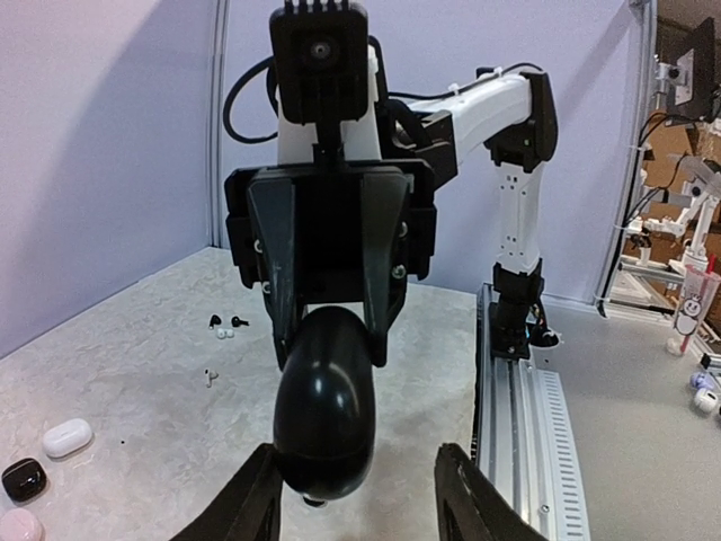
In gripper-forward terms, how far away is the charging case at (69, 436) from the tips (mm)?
144 mm

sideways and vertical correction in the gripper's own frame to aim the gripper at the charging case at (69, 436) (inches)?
12.8 in to the left, then 8.7 in down

